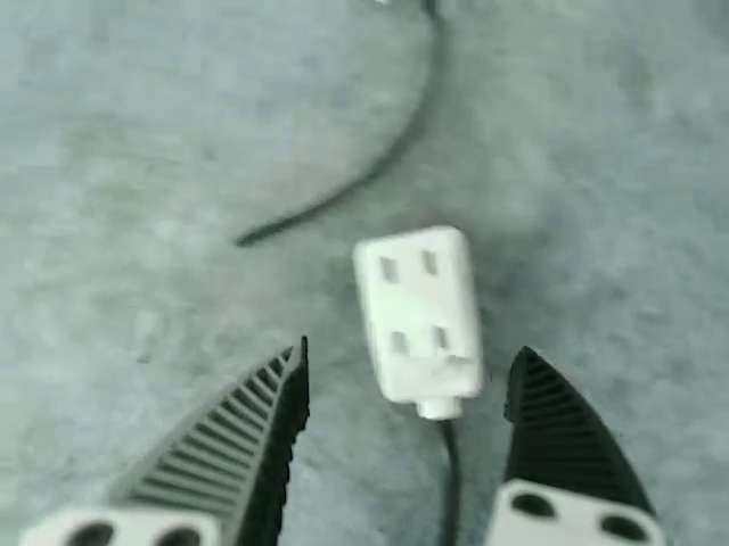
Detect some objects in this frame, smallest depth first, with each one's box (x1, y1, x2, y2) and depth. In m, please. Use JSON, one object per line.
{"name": "white power outlet", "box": [354, 226, 483, 420], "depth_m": 0.145}
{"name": "black cable", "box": [439, 421, 461, 546], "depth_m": 0.160}
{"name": "black cable", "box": [235, 0, 447, 247], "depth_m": 0.178}

